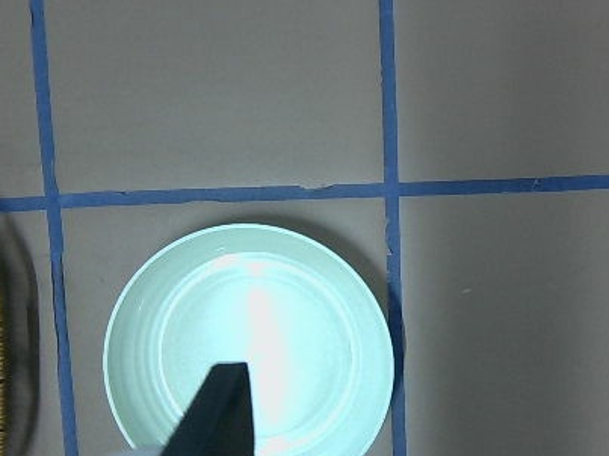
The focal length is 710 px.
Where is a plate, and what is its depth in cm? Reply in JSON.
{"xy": [256, 295], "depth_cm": 48.9}
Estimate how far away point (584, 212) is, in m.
0.48
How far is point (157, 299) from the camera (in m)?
0.49
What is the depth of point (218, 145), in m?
0.48
